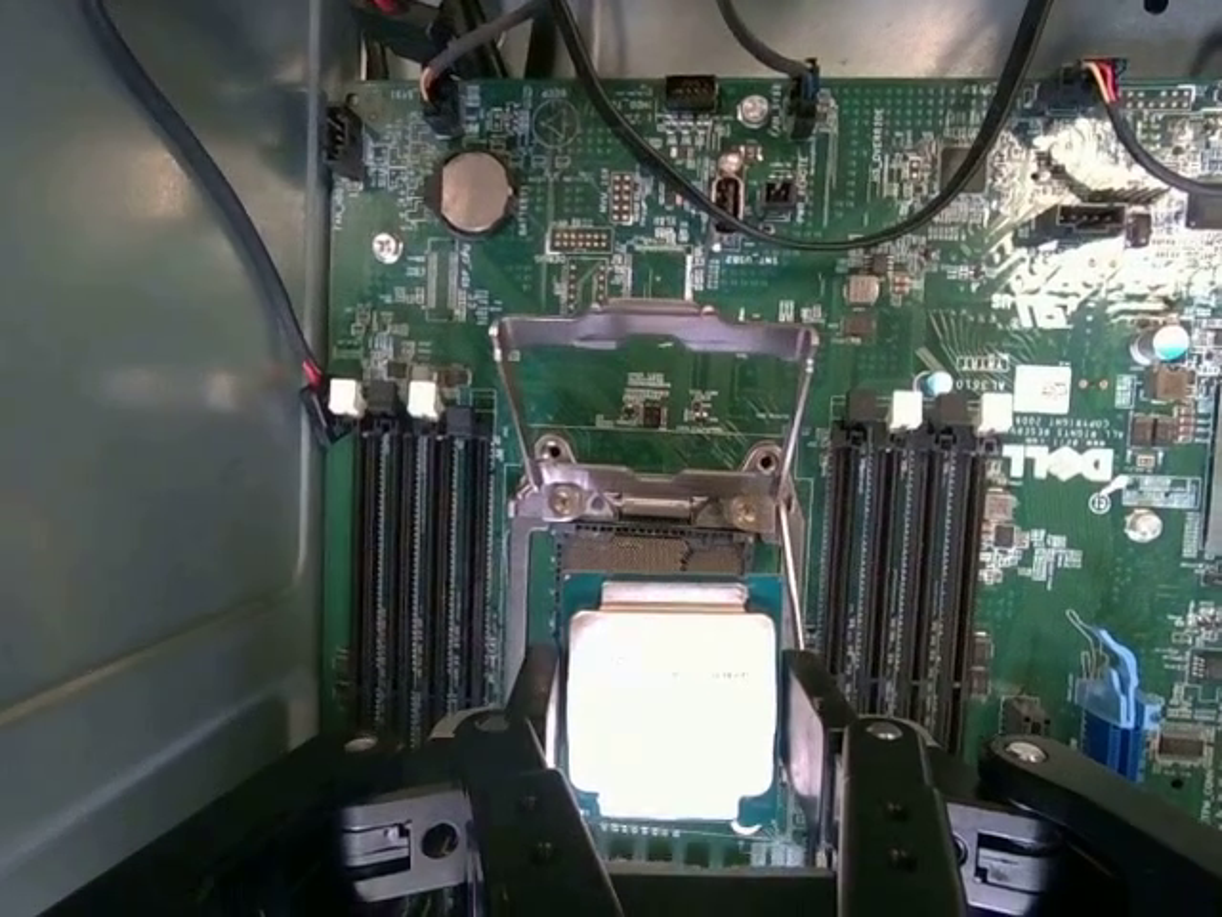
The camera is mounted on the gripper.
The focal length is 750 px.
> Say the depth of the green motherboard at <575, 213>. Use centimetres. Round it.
20 cm
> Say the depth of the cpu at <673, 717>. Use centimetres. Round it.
14 cm
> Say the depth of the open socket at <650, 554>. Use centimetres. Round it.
19 cm
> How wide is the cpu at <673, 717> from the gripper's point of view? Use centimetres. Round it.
4 cm
